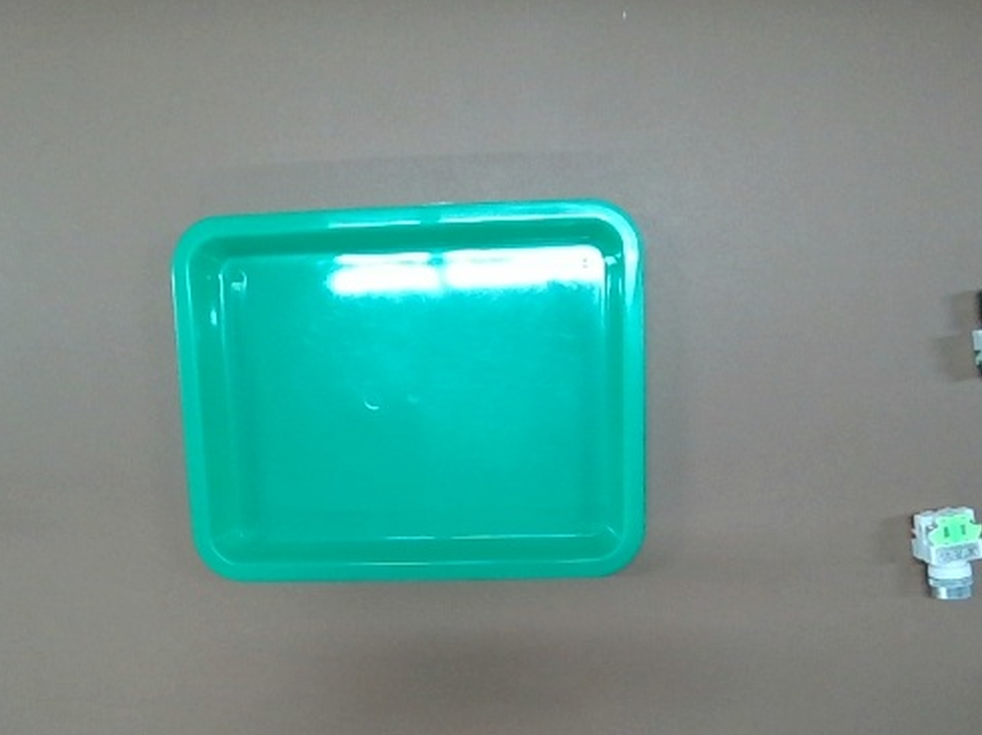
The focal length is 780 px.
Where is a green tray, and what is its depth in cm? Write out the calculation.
Location: (411, 391)
Edge pixels: (182, 399), (645, 387)
Size in pixels = √((645 - 182)² + (399 - 387)²) = 463 px
Real size ≈ 33.1 cm
Depth = focal length × real size / size in pixels = 780 × 33.1 / 463 = 55.8 cm
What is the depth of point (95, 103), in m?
0.56
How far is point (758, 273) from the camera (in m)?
0.55
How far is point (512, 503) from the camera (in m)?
0.58
